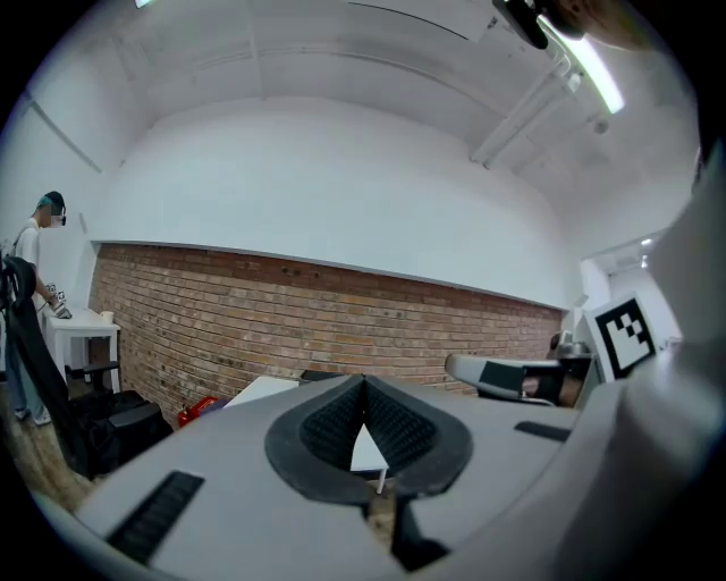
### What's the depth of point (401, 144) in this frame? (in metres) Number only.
1.159

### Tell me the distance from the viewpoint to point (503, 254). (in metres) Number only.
1.189

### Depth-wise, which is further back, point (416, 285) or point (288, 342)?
point (416, 285)

